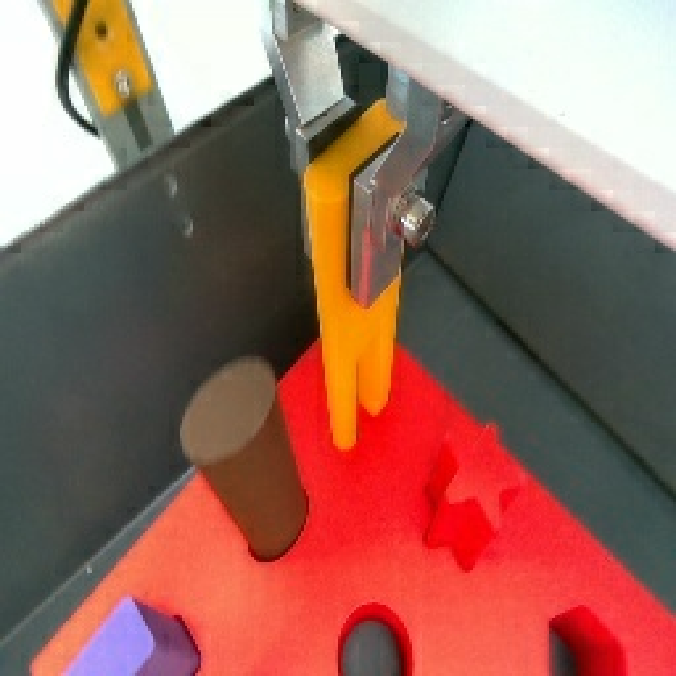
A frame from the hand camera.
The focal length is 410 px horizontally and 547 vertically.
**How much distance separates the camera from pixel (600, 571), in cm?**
Around 20.1 cm

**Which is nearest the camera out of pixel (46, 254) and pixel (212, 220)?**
Pixel (46, 254)

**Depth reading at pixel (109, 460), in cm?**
Around 25.0 cm

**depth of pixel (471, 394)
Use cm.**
Around 30.1 cm

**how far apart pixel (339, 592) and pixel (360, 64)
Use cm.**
Around 22.8 cm

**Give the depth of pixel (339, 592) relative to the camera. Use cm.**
Around 20.4 cm

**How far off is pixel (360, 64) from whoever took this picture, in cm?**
Around 25.4 cm

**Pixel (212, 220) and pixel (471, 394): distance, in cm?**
Around 20.0 cm

